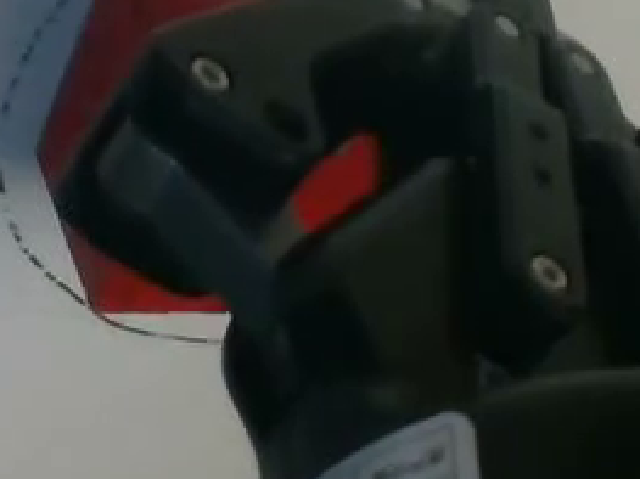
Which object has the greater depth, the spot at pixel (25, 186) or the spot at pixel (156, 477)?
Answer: spot at pixel (156, 477)
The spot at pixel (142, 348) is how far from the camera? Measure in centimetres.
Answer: 38.6
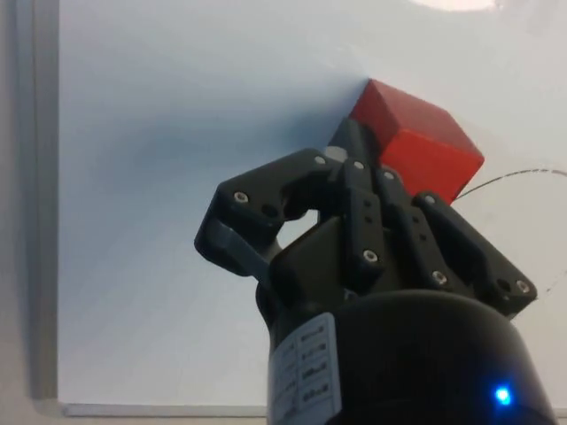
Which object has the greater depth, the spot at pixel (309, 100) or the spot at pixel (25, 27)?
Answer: spot at pixel (309, 100)
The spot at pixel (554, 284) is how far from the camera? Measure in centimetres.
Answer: 39.7
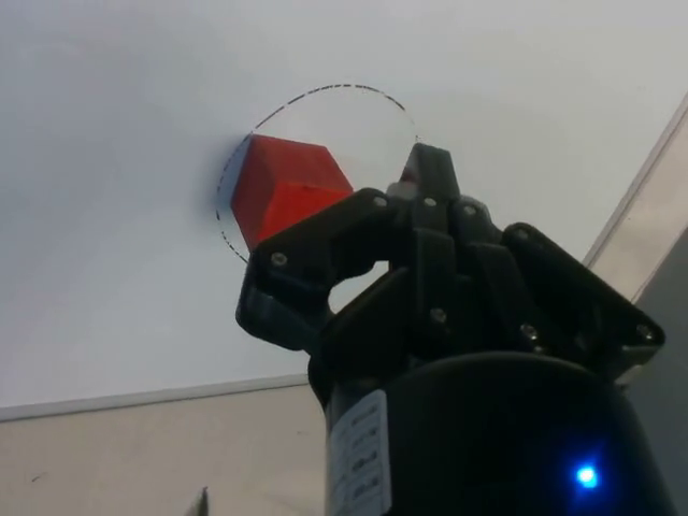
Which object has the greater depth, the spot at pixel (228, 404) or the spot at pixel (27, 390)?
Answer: spot at pixel (228, 404)
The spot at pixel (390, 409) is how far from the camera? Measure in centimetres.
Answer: 11.1
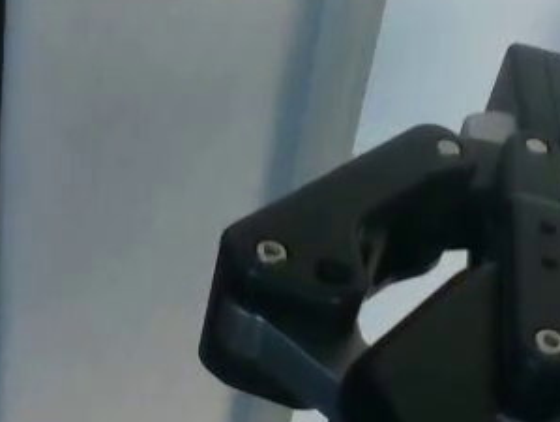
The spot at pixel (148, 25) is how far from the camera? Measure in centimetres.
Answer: 34.3
